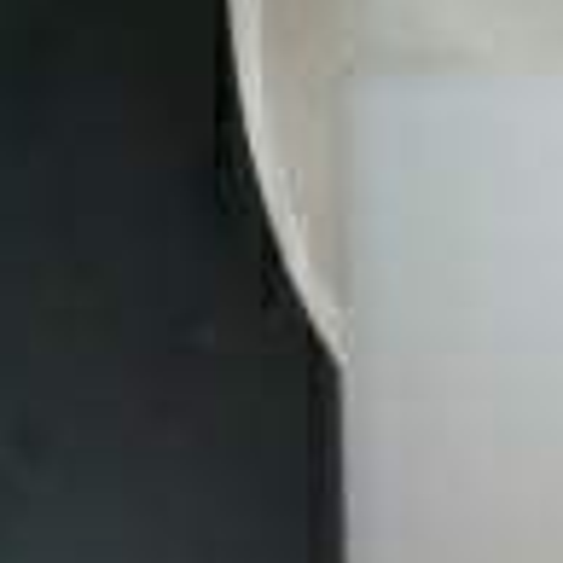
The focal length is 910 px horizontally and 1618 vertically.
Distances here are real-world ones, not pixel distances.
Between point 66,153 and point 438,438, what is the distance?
115 mm

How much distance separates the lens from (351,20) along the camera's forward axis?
0.495 ft

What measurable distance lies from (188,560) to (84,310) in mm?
34

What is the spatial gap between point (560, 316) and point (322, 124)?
8.9cm

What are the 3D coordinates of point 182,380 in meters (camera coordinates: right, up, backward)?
(-0.018, -0.010, -0.178)

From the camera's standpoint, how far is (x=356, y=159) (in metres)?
0.066

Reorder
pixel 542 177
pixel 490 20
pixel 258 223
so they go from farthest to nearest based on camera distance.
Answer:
pixel 258 223 > pixel 490 20 > pixel 542 177

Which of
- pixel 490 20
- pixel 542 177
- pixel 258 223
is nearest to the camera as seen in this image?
pixel 542 177

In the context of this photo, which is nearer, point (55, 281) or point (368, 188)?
point (368, 188)

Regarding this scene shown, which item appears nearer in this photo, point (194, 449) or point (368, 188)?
point (368, 188)

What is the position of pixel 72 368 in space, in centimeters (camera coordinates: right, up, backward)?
(-3.9, -0.9, -17.9)

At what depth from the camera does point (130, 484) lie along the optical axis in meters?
0.183

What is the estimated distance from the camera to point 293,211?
0.452ft

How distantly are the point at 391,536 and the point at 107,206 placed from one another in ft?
0.365

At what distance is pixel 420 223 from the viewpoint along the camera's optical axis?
66 millimetres

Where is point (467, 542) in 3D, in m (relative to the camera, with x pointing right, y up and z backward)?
(0.014, -0.011, -0.070)

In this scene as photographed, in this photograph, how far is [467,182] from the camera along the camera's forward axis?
0.215ft

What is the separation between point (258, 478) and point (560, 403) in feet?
0.385

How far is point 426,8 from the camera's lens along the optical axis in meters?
0.150

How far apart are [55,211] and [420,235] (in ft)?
0.389

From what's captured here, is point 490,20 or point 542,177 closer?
point 542,177

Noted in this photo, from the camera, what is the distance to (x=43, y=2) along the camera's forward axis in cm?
16.6

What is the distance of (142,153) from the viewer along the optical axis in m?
0.170
